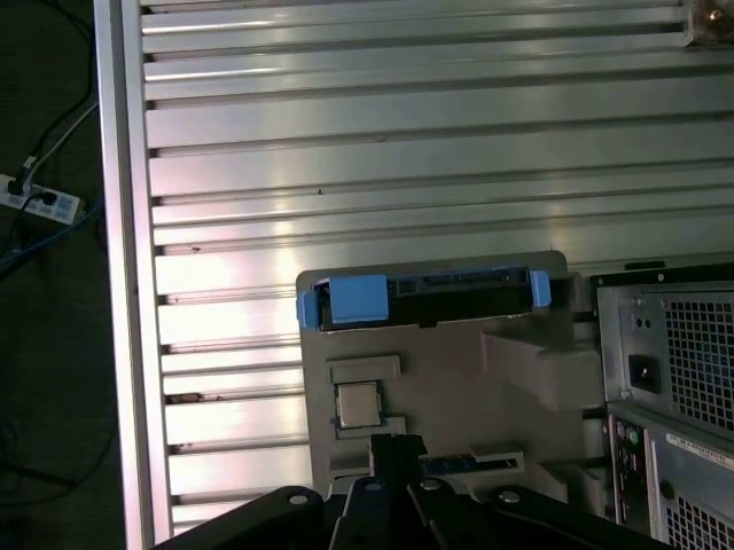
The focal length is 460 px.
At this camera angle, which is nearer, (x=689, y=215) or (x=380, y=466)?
(x=380, y=466)

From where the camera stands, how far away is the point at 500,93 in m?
0.376

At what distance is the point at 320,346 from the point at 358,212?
11.2 centimetres

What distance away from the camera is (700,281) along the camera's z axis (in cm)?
25.3

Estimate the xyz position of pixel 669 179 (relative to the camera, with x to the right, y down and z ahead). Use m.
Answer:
(0.255, -0.085, 0.377)

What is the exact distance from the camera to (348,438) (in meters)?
0.346

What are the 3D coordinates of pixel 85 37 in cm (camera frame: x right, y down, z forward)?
(-75.4, -65.8, 121.6)

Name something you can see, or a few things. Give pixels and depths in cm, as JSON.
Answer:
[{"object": "disk", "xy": [430, 299], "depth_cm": 21.3}, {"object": "small square chip", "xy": [357, 403], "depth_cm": 34.7}]

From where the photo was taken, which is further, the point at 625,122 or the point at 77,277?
the point at 77,277

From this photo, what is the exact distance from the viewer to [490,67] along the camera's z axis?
0.377 meters

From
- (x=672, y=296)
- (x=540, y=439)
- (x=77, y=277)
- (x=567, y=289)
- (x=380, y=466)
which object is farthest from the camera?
(x=77, y=277)

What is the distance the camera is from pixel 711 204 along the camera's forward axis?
1.236 feet

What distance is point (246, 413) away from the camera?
1.189 ft

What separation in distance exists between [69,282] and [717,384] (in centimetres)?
134.3

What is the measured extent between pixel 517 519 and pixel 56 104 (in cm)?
148.8

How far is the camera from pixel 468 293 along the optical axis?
0.702 feet

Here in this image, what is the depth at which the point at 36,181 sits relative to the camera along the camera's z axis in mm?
1178

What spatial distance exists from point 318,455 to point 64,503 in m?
1.185
